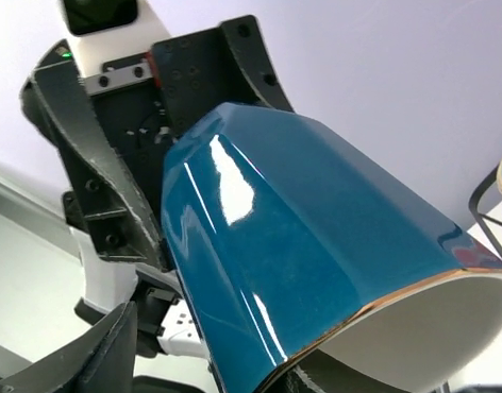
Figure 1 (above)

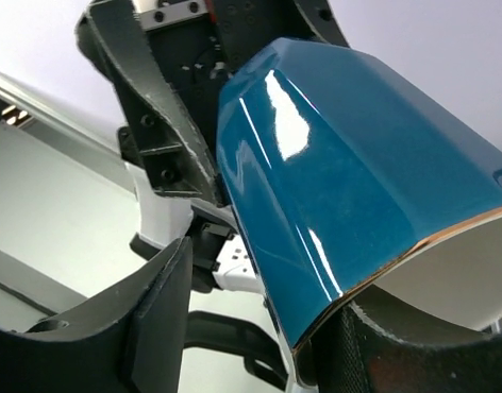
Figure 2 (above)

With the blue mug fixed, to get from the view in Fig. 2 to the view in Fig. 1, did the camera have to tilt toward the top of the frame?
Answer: Yes
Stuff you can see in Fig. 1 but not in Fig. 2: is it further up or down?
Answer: Up
